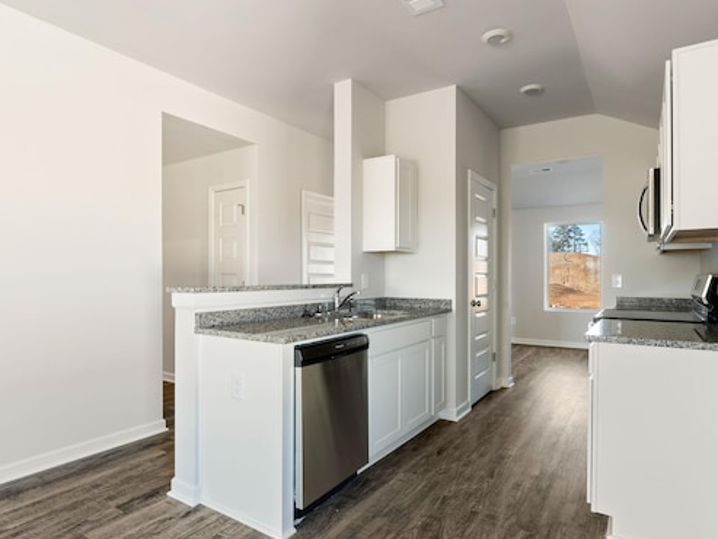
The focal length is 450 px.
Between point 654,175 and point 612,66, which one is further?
point 612,66

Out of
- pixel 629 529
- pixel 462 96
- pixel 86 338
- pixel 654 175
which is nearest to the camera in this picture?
pixel 629 529

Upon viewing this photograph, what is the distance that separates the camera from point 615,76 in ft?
10.4

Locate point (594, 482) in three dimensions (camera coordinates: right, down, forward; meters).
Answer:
(1.10, 0.99, 2.07)

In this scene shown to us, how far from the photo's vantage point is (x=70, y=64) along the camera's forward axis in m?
2.92

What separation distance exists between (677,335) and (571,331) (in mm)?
5691

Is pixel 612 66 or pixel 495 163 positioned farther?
pixel 495 163

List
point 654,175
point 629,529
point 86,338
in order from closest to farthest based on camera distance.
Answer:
point 629,529 < point 654,175 < point 86,338

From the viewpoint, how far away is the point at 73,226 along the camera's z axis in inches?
116

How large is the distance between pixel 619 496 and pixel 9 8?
417cm

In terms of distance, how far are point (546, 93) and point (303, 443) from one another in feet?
11.5

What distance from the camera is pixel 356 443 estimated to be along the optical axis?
2553 millimetres

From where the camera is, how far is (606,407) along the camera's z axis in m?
2.03

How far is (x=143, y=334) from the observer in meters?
3.36

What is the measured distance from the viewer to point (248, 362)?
7.28 feet

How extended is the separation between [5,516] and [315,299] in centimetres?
205

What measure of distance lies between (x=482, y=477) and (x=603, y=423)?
94 cm

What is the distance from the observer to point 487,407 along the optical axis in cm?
416

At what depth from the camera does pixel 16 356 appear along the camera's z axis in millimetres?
2694

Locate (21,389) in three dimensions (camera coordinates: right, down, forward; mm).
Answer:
(-2026, 721, 2716)

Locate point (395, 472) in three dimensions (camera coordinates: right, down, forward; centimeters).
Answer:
(23, 126, 278)

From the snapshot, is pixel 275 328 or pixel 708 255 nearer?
pixel 275 328

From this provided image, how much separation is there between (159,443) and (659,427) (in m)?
3.08
